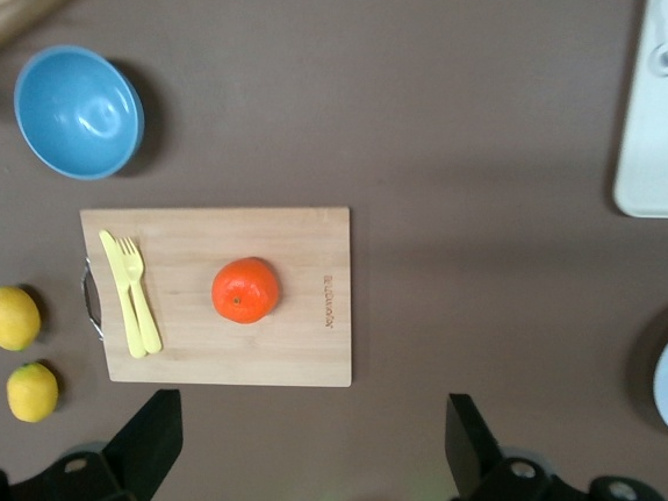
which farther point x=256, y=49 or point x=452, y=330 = point x=452, y=330
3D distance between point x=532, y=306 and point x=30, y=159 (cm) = 65
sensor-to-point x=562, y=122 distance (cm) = 50
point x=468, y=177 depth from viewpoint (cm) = 52
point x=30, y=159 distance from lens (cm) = 55
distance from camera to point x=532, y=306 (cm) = 56
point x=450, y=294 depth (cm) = 56
